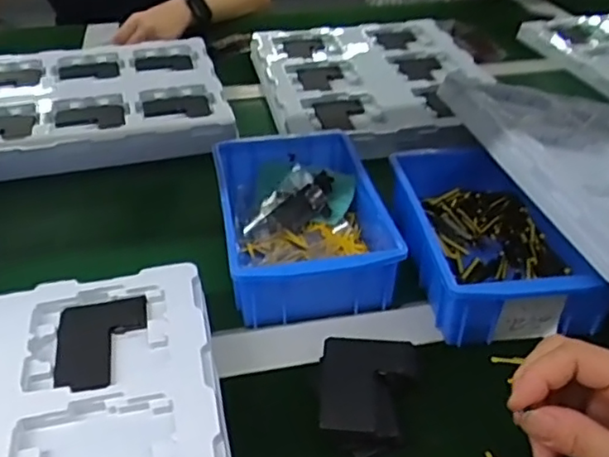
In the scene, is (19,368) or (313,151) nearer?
(19,368)

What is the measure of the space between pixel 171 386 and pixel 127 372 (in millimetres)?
37

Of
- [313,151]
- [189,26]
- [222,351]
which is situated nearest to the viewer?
[222,351]

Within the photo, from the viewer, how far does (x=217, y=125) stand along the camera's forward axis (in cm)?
71.4

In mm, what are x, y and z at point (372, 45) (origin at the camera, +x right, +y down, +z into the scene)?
(105, -279, 940)

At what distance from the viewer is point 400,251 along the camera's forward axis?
0.465 m

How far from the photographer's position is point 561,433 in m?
0.307

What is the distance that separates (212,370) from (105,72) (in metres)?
0.582

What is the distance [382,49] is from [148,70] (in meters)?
0.348

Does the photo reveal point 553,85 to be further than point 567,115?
Yes

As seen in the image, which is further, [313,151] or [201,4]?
[201,4]

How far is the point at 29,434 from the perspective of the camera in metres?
0.367

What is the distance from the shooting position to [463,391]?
0.432 metres

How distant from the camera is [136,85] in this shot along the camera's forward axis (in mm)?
804

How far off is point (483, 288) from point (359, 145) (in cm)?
33.6

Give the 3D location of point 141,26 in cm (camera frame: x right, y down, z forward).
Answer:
(-25.1, -30.9, 94.2)

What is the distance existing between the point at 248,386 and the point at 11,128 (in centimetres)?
46.3

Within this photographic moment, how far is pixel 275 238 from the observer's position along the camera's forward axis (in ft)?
1.830

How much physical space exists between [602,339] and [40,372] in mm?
422

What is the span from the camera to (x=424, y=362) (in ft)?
1.430

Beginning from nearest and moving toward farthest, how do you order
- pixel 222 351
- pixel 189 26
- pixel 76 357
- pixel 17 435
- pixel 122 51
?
pixel 17 435, pixel 76 357, pixel 222 351, pixel 122 51, pixel 189 26

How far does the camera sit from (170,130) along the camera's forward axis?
702mm

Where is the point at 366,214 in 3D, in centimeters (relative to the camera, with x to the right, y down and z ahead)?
(5.6, -1.3, 55.8)
